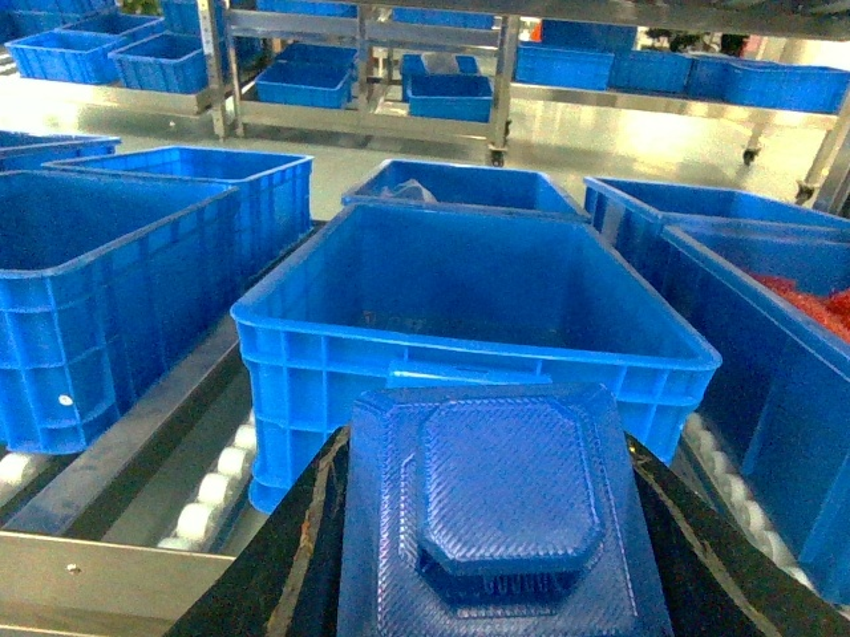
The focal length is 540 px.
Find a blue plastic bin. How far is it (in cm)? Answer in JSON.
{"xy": [494, 516], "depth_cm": 6.7}
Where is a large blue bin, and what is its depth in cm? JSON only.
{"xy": [311, 341], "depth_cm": 34.0}
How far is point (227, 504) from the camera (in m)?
0.43
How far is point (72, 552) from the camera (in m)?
0.34
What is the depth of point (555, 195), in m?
0.95
